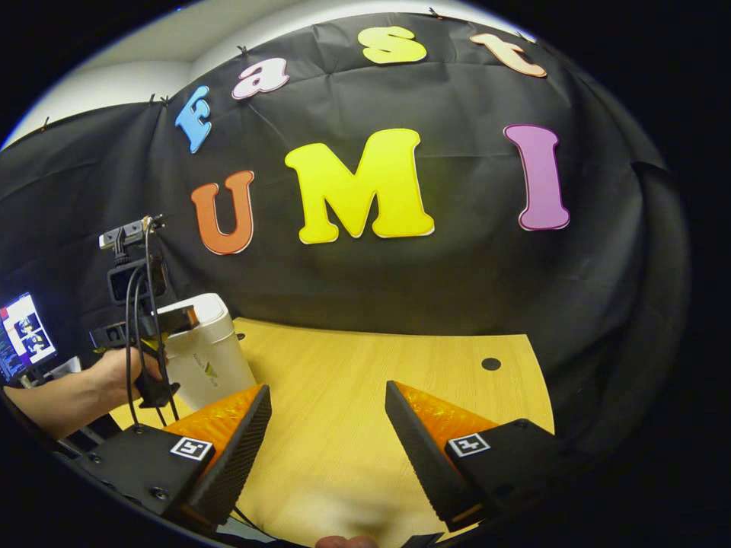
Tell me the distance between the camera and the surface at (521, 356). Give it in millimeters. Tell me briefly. It's 547 mm away.
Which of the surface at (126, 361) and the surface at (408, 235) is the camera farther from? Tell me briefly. The surface at (408, 235), it's more distant.
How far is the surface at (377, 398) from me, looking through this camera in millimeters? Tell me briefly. I'd estimate 488 mm.
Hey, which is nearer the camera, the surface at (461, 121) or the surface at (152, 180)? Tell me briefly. The surface at (461, 121).
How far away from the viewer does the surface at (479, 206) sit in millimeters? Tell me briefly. 512 mm from the camera.
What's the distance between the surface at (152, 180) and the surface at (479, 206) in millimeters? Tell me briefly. Looks like 1334 mm.
